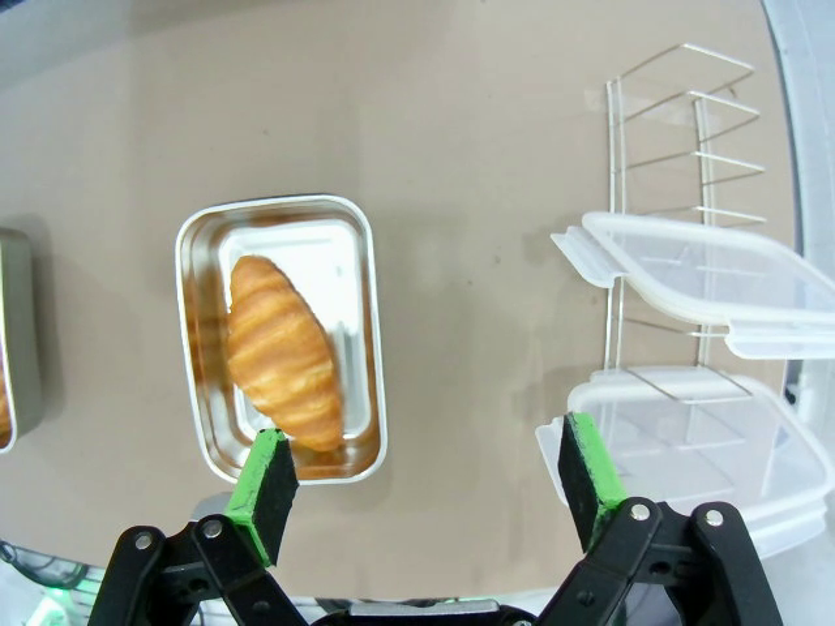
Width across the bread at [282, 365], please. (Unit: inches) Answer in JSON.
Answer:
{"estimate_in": 2.7}
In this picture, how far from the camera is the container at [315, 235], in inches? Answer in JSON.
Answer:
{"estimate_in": 12.9}
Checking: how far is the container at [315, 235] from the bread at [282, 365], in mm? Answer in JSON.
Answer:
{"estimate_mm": 96}
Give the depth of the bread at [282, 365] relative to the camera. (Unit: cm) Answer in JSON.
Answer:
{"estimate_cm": 29.6}
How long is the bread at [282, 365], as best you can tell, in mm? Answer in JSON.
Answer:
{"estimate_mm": 131}
